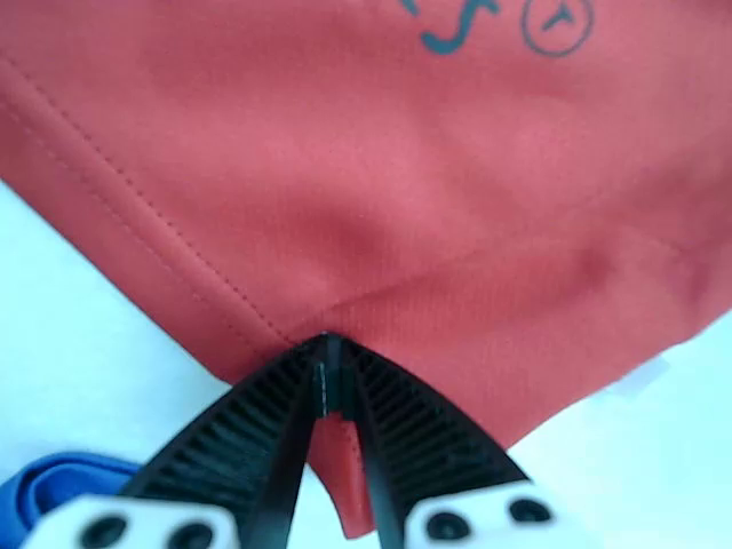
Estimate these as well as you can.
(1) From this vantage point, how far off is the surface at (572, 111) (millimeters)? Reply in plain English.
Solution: About 136 millimetres from the camera.
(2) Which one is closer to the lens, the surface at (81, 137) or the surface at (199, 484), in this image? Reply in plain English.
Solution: That's the surface at (199, 484).
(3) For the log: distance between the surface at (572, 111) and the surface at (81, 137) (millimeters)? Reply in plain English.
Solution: My estimate is 118 millimetres.
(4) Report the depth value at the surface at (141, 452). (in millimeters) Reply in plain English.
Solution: It's roughly 141 millimetres from the lens.
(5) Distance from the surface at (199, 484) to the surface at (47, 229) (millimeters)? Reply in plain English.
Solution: They're about 71 millimetres apart.
